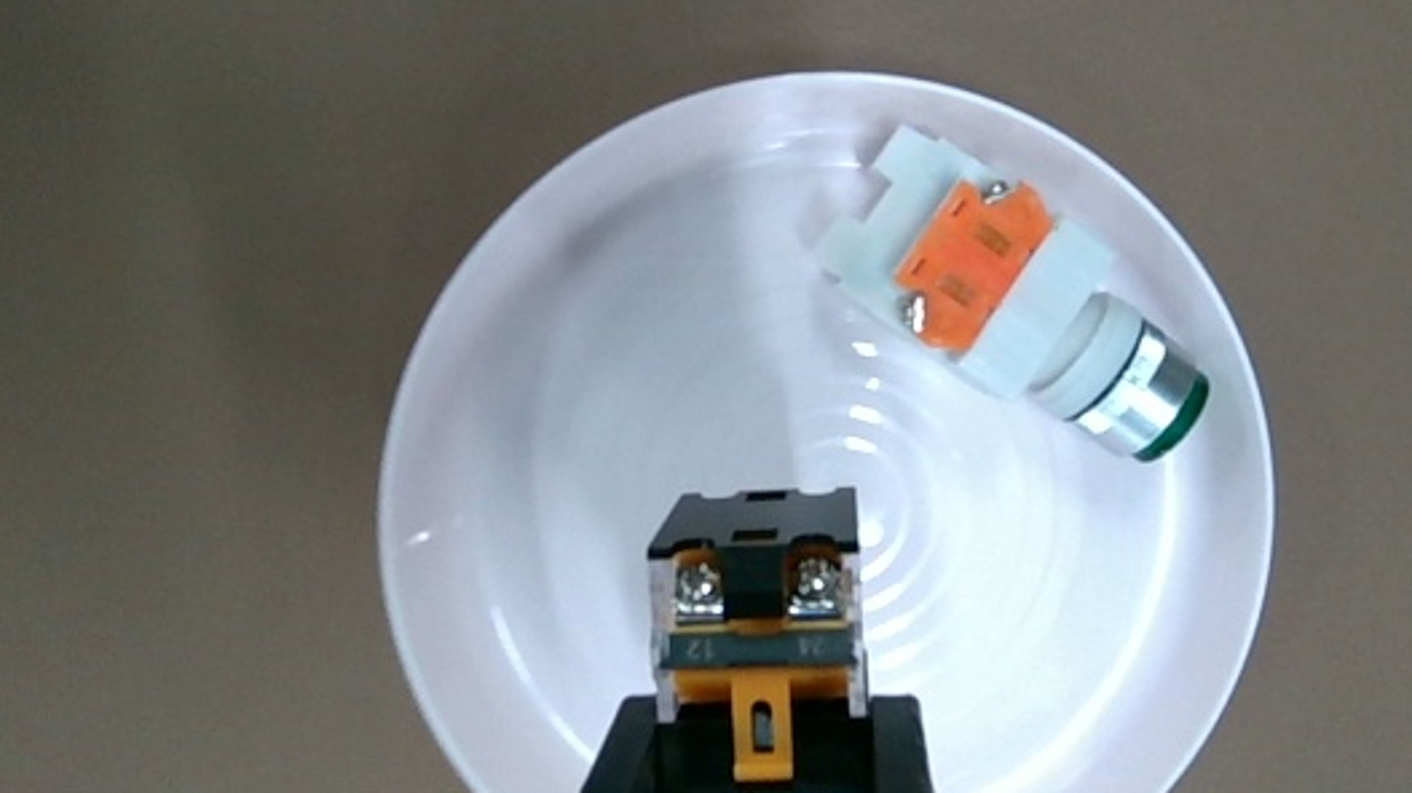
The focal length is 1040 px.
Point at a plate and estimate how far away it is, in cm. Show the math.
Location: (644, 341)
Edges: (392, 416), (1270, 495)
Apparent span = √((1270 − 392)² + (495 − 416)²) = 882 px
Actual span ≈ 18.1 cm
Distance = focal length × actual span ÷ apparent span = 1040 × 18.1 ÷ 882 = 21.3 cm
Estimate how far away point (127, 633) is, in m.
0.218
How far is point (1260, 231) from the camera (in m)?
0.232
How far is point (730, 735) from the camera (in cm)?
13.9
